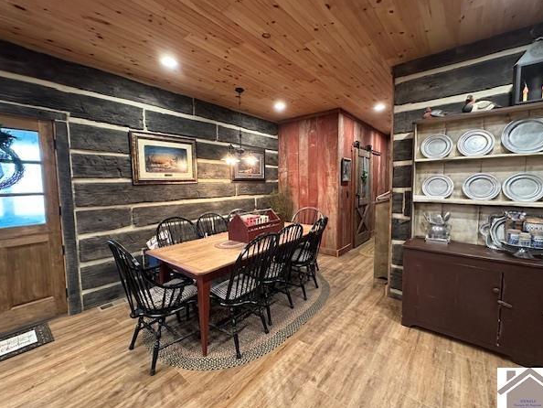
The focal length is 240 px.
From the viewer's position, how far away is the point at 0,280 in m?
2.25

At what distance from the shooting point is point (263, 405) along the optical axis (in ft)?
5.09

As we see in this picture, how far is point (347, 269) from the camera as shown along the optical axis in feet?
12.8

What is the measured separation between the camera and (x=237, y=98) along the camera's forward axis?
3.67 meters

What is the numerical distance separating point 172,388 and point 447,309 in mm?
2308

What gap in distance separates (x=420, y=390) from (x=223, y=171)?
3.58 metres

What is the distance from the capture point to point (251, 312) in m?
2.25

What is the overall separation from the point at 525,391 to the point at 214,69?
3.80m

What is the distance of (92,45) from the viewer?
2183 millimetres

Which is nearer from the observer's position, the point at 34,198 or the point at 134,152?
the point at 34,198

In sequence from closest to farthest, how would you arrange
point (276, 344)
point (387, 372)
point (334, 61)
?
point (387, 372), point (276, 344), point (334, 61)

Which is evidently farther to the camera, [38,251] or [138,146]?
[138,146]

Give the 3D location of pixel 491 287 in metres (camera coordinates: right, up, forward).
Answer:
(1.74, -0.66, 1.89)

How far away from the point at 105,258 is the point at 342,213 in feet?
12.4

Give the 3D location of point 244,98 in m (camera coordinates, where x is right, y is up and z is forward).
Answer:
(-0.43, 1.66, 3.68)

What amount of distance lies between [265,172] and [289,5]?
10.7ft

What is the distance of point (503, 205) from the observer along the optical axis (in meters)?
2.11

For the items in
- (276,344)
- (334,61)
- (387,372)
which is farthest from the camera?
(334,61)

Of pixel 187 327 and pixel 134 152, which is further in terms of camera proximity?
pixel 134 152

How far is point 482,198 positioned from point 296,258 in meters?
1.97

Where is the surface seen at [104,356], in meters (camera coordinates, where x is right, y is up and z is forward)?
(-1.41, -1.28, 2.01)

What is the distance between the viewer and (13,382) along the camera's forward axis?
175 centimetres

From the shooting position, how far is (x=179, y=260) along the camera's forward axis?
2134mm
